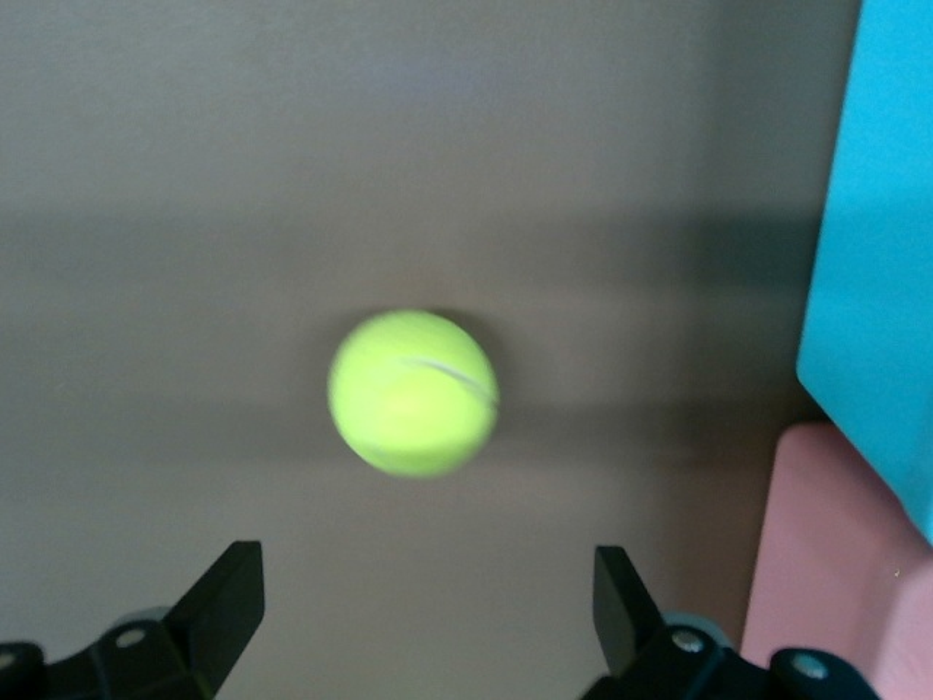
Operator: Could a parallel gripper set to 4 cm close around the tennis ball? Return a boolean.
Robot: False
Operator: Could you check which is nearer to the camera, the blue bin at 882,263 or the pink bin at 831,585?
Robot: blue bin
Operator: I want to know how far the tennis ball is from the camera. Use cm. A rough figure will do.
Robot: 22
